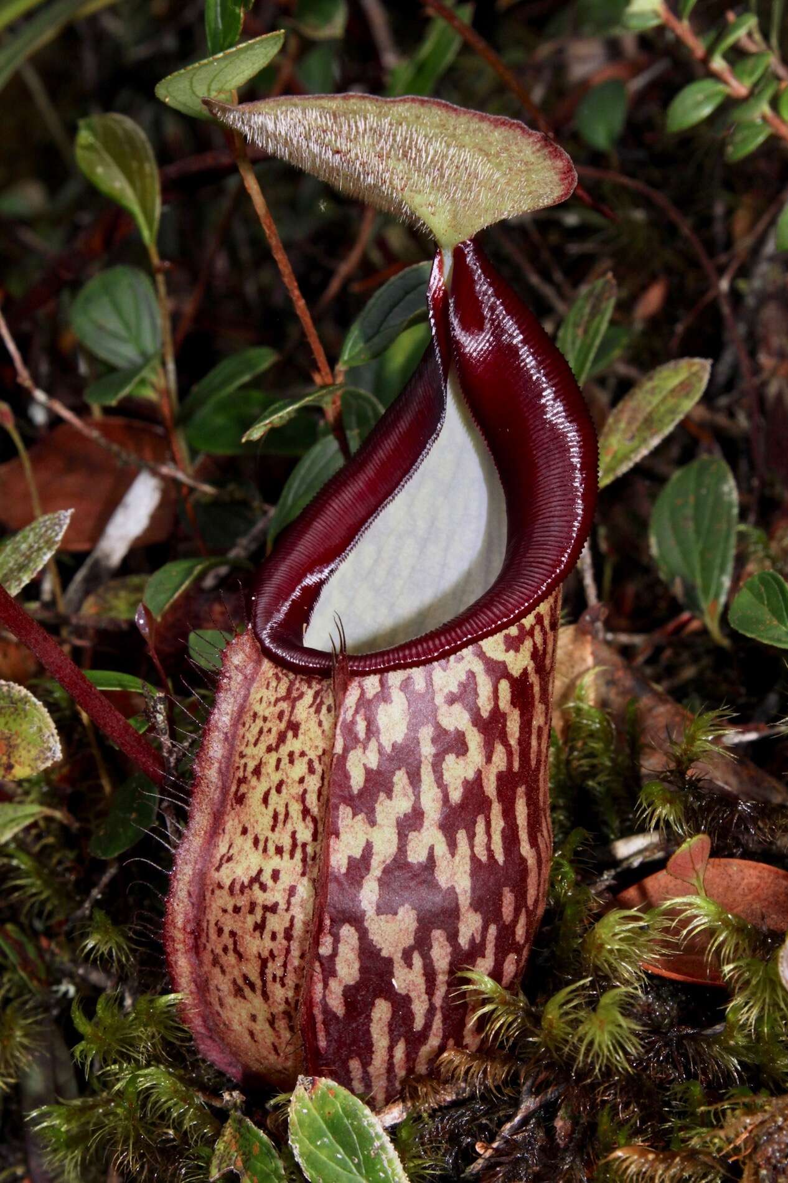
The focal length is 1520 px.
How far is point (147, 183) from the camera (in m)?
0.302
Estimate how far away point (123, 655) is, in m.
0.317
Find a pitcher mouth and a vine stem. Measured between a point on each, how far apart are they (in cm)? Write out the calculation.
Pitcher mouth: pixel (404, 438), depth ≈ 25.0 cm
Vine stem: pixel (281, 257), depth ≈ 26.0 cm
Difference across the image ≈ 3.8 cm
Depth difference = 26.0 - 25.0 = 1.0 cm
Distance = sqrt(difference across the image^2 + depth difference^2) = sqrt(3.8^2 + 1.0^2) = 3.9 cm
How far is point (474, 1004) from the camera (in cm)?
23.3
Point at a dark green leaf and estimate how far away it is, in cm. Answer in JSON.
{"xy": [697, 535], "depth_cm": 31.2}
